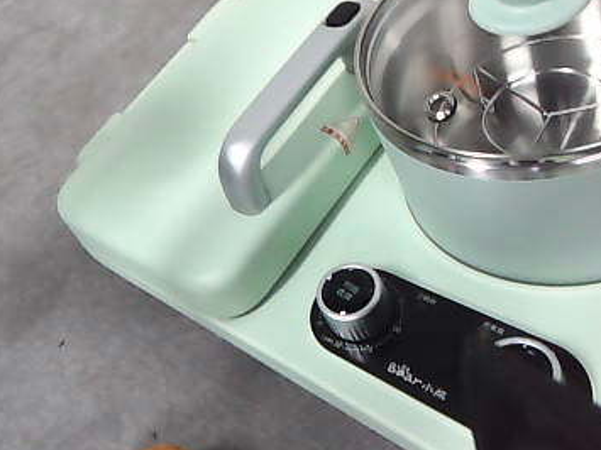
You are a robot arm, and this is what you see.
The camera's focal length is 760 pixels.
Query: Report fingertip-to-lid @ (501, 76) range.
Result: approximately 0.307m
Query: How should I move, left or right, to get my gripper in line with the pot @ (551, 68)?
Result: right
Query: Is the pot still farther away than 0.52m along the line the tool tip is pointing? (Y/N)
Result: N
